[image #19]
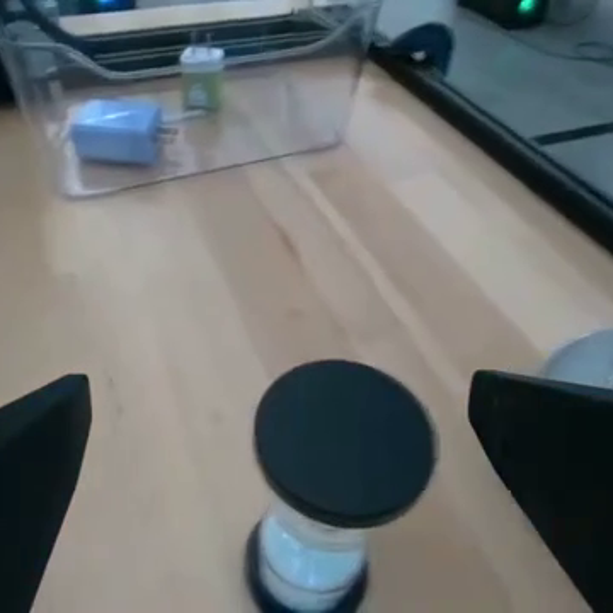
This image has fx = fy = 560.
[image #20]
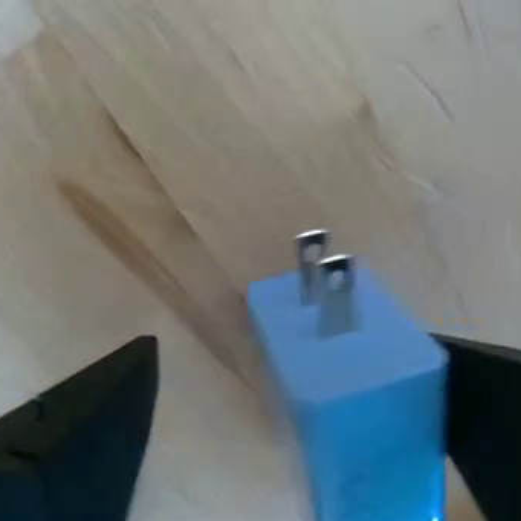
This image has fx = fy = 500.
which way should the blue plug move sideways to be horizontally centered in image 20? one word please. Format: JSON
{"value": "left"}
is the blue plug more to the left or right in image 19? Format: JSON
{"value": "left"}
